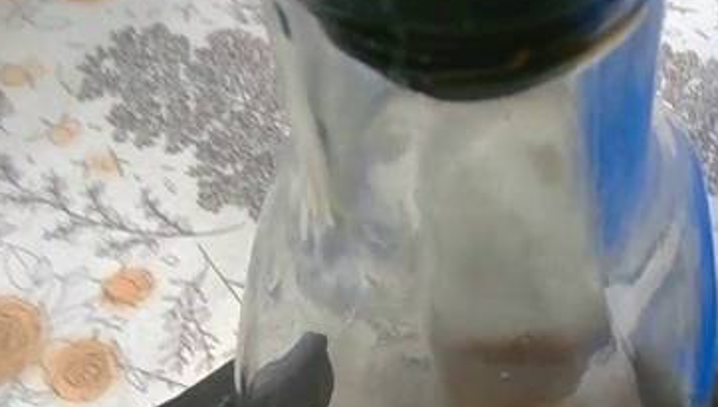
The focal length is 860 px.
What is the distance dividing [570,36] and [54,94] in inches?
16.44

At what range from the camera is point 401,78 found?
0.065 m

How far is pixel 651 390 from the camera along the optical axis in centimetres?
9.4

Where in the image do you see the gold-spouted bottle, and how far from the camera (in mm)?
(475, 205), 77 mm

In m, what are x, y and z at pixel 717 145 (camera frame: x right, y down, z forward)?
(0.171, -0.028, 0.392)

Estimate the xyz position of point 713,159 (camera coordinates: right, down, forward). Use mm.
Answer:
(168, -21, 388)

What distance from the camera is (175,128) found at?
0.428 meters

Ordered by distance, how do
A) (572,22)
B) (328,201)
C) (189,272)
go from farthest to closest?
1. (189,272)
2. (328,201)
3. (572,22)

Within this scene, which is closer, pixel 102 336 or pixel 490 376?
pixel 490 376

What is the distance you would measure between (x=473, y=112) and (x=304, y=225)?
2.8 centimetres

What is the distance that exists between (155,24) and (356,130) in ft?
1.353

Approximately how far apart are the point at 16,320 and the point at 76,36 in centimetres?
15.6

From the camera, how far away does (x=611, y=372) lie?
0.091m

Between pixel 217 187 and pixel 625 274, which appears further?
pixel 217 187

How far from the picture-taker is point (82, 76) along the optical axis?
45.0cm

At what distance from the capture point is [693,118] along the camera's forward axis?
40.1 cm

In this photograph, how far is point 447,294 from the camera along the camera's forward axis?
0.279 ft

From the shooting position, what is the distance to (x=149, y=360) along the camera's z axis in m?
0.367
